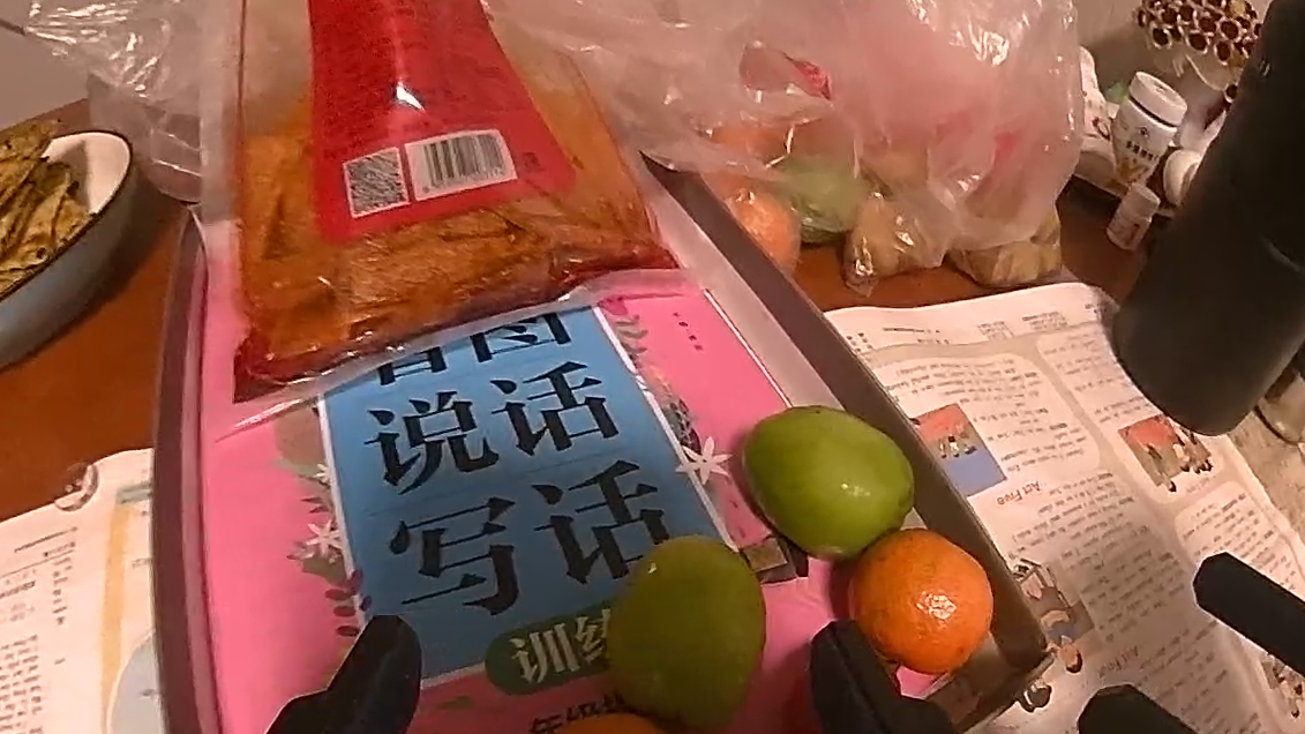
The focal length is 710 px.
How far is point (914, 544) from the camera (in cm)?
18.0
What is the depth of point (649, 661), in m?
0.159
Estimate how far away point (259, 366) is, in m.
0.234
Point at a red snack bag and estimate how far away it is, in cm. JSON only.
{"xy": [406, 118], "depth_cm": 21.8}
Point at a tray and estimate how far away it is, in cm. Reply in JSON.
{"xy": [170, 464], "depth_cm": 19.1}
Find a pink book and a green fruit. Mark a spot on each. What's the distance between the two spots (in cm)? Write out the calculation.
Pink book: at (268, 533), depth: about 20.3 cm
Green fruit: at (689, 631), depth: about 16.1 cm
Difference across the image: about 12.8 cm
Depth difference = 20.3 - 16.1 = 4.2 cm
Total distance = sqrt(difference across the image^2 + depth difference^2) = sqrt(12.8^2 + 4.2^2) = 13.5 cm
